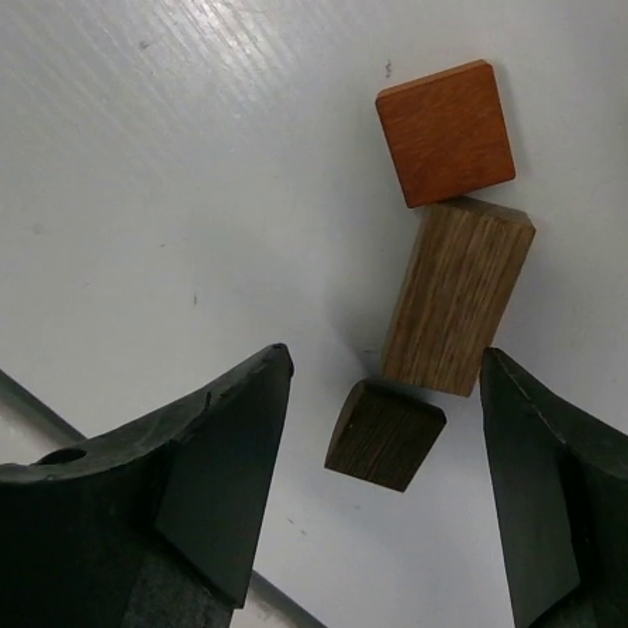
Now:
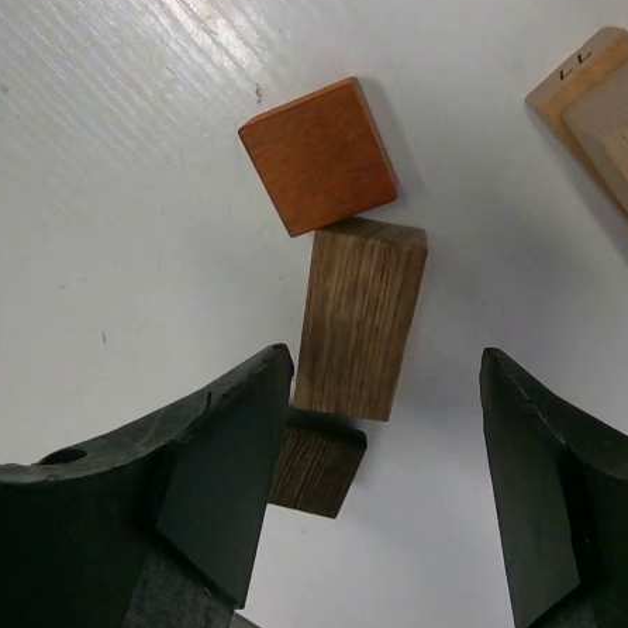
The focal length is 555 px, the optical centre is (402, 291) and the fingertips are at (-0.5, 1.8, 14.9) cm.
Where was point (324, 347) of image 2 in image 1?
[421, 320]
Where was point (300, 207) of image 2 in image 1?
[423, 179]
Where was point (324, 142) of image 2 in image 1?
[456, 118]
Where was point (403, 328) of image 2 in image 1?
[500, 305]
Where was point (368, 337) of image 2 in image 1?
[465, 312]
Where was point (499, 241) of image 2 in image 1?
[595, 229]
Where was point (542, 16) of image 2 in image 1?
out of view
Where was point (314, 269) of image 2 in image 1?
[425, 241]
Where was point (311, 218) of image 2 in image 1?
[432, 191]
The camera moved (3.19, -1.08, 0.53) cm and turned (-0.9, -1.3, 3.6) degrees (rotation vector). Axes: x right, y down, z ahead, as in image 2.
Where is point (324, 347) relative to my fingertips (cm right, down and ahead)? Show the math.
Same point in image 1: (421, 320)
Lens distortion: small
Without the rotation = (421, 320) rotated by (0.9, 1.3, -3.6) degrees = (435, 310)
Disparity in x = 435 - 324 = 111 px
Pixels from centre = 435 - 402 = 33 px
Depth = (focal length * move right - pixels from centre * move ahead) / disparity = (555 * 3.19 - 33 * 0.53) / 111 = (1770.45 - 17.49) / 111 = 1752.96 / 111 = 15.8 cm
Right of the camera = (x - centre x) * depth / focal length = (324 - 402) * 15.8 / 555 = -2.2 cm
Down from the camera = (y - centre y) * depth / focal length = (347 - 291) * 15.8 / 555 = 1.6 cm
Offset = (right, down, depth) - fingertips = (-2.2, 1.6, 15.8) - (-0.5, 1.8, 14.9) = (-1.7, -0.2, 0.9) cm
Would the fingertips close on that exact spot? maybe
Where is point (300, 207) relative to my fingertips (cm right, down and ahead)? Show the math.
Same point in image 1: (423, 179)
Lens distortion: small
Without the rotation = (423, 179) rotated by (0.9, 1.3, -3.6) degrees = (428, 168)
Disparity in x = 428 - 300 = 128 px
Pixels from centre = 428 - 402 = 26 px
Depth = (focal length * move right - pixels from centre * move ahead) / disparity = (555 * 3.19 - 26 * 0.53) / 128 = (1770.45 - 13.78) / 128 = 1756.67 / 128 = 13.7 cm
Right of the camera = (x - centre x) * depth / focal length = (300 - 402) * 13.7 / 555 = -2.5 cm
Down from the camera = (y - centre y) * depth / focal length = (207 - 291) * 13.7 / 555 = -2.1 cm
Offset = (right, down, depth) - fingertips = (-2.5, -2.1, 13.7) - (-0.5, 1.8, 14.9) = (-2.0, -3.9, -1.2) cm
Would the fingertips close on that exact spot? no
